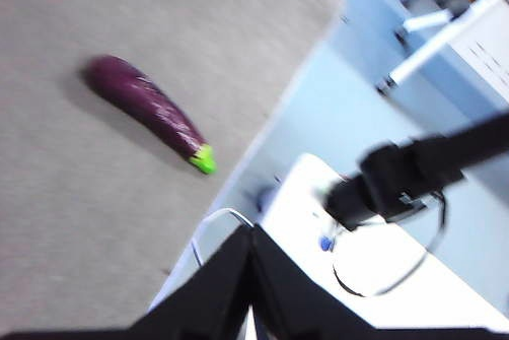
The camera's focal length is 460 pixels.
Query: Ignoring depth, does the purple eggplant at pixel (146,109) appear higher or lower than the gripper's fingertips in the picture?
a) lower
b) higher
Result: b) higher
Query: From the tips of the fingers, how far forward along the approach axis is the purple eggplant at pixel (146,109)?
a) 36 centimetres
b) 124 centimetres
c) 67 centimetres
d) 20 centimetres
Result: a) 36 centimetres
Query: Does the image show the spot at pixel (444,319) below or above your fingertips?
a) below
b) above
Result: a) below
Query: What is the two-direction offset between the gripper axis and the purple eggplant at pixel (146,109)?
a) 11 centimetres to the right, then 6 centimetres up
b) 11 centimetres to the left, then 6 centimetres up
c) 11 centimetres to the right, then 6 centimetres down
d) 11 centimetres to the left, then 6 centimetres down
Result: d) 11 centimetres to the left, then 6 centimetres down
